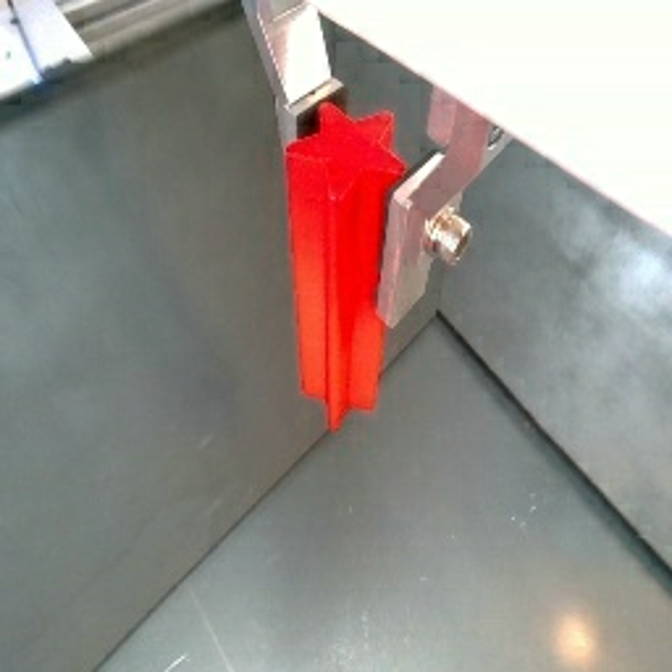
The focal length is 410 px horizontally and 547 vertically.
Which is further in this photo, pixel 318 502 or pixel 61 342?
pixel 318 502

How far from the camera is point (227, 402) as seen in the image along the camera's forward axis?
26.3 cm

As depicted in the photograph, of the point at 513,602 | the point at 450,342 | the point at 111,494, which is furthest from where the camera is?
the point at 450,342

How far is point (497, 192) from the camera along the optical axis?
33.1cm

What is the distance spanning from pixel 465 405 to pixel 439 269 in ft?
0.292

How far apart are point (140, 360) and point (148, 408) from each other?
22 mm

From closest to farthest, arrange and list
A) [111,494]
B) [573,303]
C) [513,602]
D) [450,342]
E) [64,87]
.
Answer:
[64,87] → [111,494] → [513,602] → [573,303] → [450,342]

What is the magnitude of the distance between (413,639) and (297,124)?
0.246 metres

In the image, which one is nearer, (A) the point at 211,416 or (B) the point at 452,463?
(A) the point at 211,416

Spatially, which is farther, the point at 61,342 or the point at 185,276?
the point at 185,276

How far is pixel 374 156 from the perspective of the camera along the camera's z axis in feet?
0.387

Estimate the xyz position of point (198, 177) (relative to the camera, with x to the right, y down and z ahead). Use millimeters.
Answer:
(-75, -70, 238)

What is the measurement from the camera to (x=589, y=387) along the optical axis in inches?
11.87

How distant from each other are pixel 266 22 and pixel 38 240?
155 mm

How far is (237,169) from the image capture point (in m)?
0.249

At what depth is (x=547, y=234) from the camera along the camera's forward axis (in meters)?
0.314

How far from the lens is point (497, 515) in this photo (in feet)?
0.978

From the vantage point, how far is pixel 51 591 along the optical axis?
221 millimetres

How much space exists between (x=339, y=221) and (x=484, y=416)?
258 mm

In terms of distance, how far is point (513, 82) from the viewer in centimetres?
7.1

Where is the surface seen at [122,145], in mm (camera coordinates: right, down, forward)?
(-109, -77, 215)

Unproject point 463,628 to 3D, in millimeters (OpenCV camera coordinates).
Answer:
(88, 142, 267)

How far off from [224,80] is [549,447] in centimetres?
30.8
